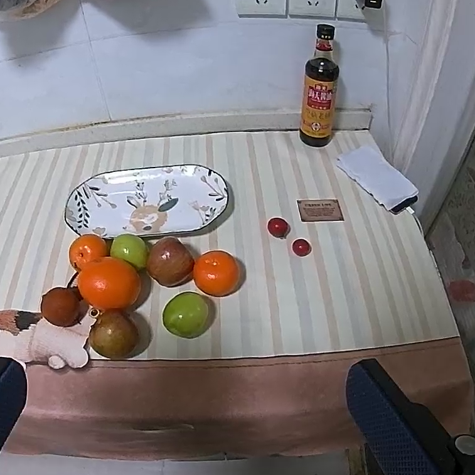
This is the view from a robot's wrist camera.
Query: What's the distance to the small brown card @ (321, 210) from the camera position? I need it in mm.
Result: I'd say 613 millimetres.
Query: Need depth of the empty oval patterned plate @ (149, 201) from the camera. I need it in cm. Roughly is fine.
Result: I'd say 65 centimetres.
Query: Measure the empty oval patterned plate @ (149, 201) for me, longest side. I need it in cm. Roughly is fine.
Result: I make the empty oval patterned plate @ (149, 201) about 28 centimetres.
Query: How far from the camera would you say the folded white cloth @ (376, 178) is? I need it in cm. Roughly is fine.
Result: Estimated at 63 centimetres.
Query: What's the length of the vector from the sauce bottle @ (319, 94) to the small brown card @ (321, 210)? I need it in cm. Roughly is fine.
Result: Around 21 centimetres.
